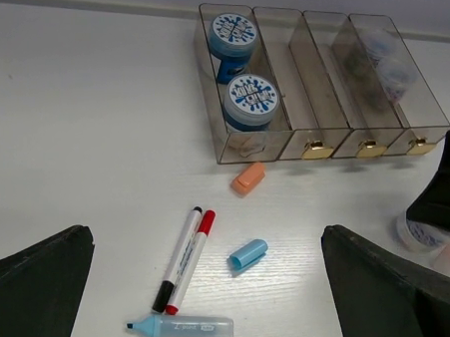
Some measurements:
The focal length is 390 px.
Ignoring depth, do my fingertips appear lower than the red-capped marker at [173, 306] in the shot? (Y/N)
N.
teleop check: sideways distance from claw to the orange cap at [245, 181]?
Around 3.5 cm right.
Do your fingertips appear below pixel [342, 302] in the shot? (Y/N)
N.
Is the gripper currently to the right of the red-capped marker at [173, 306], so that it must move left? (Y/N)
Y.
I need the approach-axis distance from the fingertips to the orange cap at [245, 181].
About 21.6 cm.
